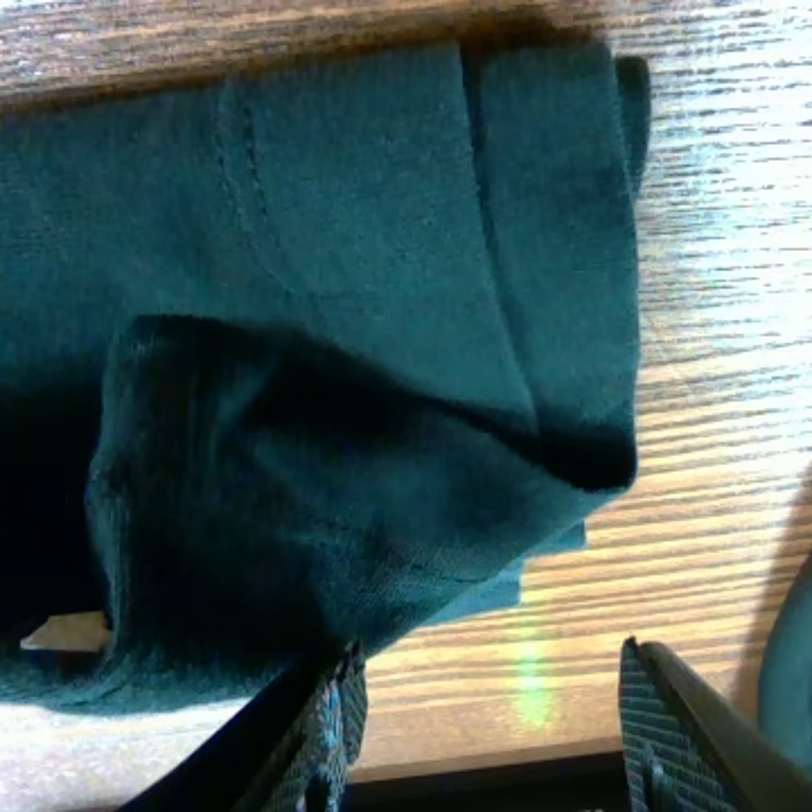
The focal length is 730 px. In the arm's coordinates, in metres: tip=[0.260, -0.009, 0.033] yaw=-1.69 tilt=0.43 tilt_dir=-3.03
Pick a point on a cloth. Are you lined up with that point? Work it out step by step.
Cloth: at (269, 283)
Where the gripper would land: (478, 548)
Error right in the picture ≈ -0.023 m
Error up in the picture ≈ 0.040 m
Picture right, in the arm's axes = (cos(yaw), sin(yaw)) = (cos(-1.69), sin(-1.69)) = (-0.119, -0.993)
Picture up, in the arm's axes = (-sin(yaw), cos(yaw)) = (0.993, -0.119)
Move = error right * picture right + error up * picture up = -0.023 * (-0.119, -0.993) + 0.040 * (0.993, -0.119) = (0.042, 0.018) m
Goal = tip + move = (0.260, -0.009) + (0.042, 0.018) = (0.302, 0.009) m
Length of the move = sqrt(0.042^2 + 0.018^2) = 0.046 m
Lined up (within 0.02 m)? 0.046 >= 0.02, so no
